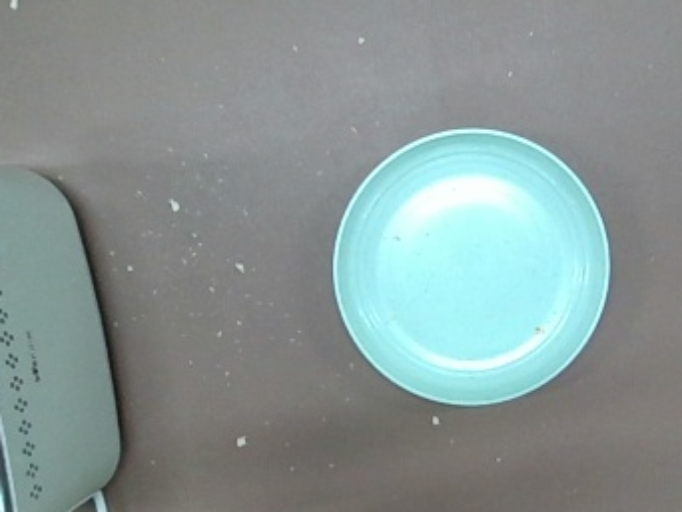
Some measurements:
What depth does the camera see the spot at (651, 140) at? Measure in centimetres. ~55.6 centimetres
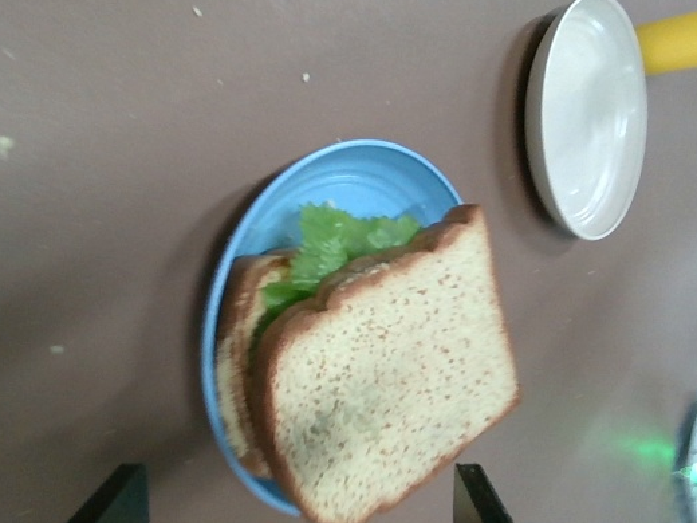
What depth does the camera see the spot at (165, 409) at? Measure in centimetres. ~22.9 centimetres
